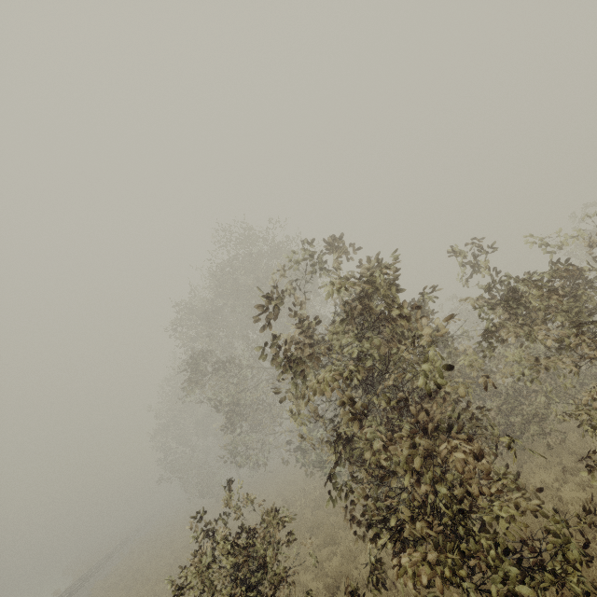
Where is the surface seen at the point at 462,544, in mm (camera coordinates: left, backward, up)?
(-2277, -4152, -3419)

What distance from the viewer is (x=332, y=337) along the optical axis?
529cm

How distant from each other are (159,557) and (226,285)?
20.0 meters

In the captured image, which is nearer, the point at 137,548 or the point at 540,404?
the point at 540,404

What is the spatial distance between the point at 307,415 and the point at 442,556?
133 inches

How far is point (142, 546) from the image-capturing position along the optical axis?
28703 millimetres

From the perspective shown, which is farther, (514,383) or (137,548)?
(137,548)

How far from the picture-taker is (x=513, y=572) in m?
3.68

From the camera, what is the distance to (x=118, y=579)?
21500 mm

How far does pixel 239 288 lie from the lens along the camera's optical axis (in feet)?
60.9

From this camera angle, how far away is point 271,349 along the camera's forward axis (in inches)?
185

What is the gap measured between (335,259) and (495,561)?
4.87 m

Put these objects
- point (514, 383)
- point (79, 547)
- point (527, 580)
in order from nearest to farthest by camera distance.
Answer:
point (527, 580)
point (514, 383)
point (79, 547)

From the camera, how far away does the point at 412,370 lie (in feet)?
18.8

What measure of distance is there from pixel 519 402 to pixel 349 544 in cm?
759

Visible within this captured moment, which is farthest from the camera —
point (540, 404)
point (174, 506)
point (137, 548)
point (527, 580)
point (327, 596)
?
point (174, 506)

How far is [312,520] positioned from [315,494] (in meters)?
3.22

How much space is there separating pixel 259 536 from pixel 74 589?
102 feet

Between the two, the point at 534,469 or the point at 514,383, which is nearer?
the point at 534,469

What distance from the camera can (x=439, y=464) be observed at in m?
4.86

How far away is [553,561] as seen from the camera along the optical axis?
4520mm
